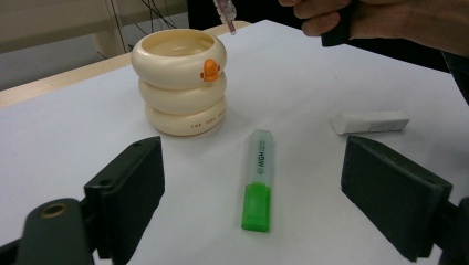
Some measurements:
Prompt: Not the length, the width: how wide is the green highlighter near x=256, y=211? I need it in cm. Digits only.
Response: 2.1

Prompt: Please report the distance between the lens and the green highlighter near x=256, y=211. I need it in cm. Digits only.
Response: 20.8

